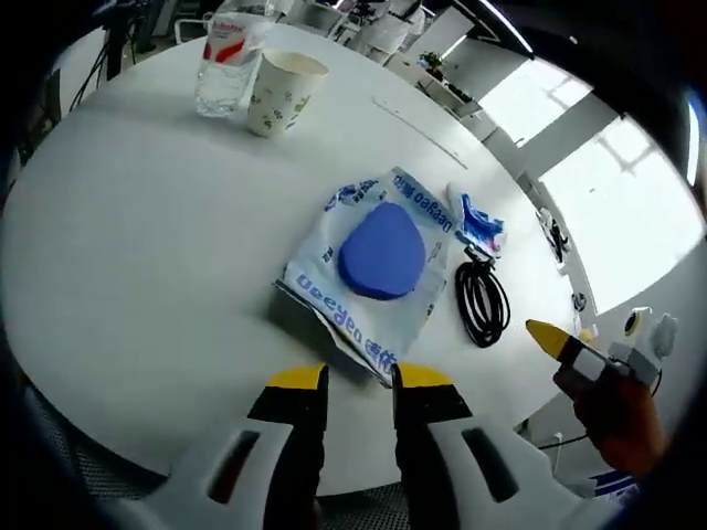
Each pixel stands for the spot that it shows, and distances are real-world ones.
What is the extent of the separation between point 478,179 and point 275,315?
597 millimetres

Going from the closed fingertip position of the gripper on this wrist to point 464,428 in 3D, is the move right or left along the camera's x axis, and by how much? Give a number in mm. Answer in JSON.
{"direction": "right", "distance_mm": 34}

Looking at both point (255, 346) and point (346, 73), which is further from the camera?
point (346, 73)

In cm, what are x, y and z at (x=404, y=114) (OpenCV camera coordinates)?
(10.2, -34.6, 45.5)

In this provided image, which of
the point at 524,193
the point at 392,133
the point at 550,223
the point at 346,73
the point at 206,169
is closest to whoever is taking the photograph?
the point at 206,169

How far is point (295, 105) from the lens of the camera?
168 millimetres

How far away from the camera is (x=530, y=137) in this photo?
2.320 metres

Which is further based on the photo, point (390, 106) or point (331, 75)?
point (390, 106)

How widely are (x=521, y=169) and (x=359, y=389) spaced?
202.8 centimetres

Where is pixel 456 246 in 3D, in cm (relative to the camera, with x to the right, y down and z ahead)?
(12.8, -2.2, 29.3)

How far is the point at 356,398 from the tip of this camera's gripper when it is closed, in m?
0.043

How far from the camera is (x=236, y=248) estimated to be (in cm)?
13.9

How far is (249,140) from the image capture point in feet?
0.598

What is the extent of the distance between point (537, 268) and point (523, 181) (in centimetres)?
190.2

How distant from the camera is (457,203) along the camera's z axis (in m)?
0.313

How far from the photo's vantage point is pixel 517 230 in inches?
22.43

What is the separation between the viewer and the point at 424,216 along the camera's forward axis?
9.99 inches

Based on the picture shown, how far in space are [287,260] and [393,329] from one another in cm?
9.4

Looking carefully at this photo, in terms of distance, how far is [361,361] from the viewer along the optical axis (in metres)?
0.132

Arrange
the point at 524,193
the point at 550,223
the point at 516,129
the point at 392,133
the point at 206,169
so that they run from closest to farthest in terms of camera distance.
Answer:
the point at 206,169 < the point at 392,133 < the point at 524,193 < the point at 550,223 < the point at 516,129

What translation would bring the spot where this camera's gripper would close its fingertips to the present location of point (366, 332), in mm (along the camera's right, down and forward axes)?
(6, -3, 31)

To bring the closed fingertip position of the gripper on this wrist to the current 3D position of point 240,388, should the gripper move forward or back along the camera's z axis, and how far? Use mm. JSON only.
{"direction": "back", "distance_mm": 19}

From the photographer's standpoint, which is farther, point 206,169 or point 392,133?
point 392,133

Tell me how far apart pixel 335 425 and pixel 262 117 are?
0.252 metres

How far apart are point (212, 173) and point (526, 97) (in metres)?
4.451

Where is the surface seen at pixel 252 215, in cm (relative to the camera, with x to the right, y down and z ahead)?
(-7.9, -3.5, 15.5)

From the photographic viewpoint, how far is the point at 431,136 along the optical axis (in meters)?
0.475
